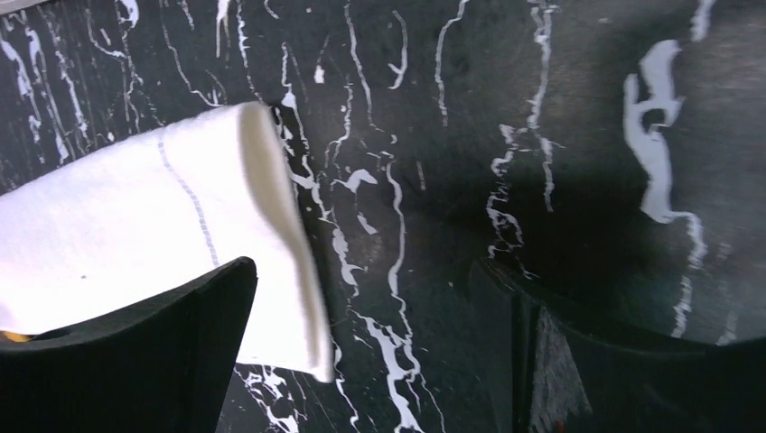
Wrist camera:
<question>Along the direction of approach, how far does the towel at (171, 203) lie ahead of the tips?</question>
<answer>76mm.</answer>
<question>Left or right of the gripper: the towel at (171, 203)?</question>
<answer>From what I can see, left.</answer>
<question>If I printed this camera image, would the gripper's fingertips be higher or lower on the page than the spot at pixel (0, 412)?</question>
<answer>In the camera image, the gripper's fingertips appear higher than the spot at pixel (0, 412).</answer>
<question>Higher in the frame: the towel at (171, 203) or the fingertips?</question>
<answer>In the frame, the towel at (171, 203) appears higher than the fingertips.</answer>
